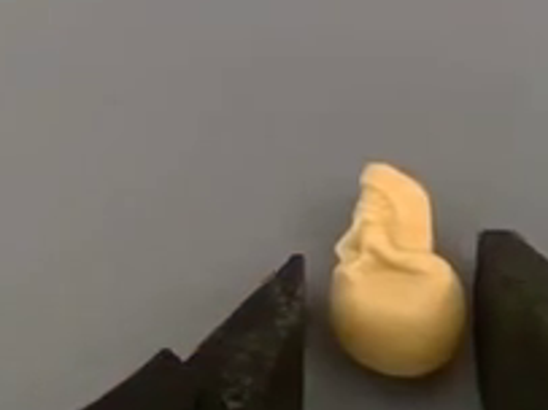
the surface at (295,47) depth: 12 cm
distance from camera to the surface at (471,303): 11 cm
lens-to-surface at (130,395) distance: 7 cm
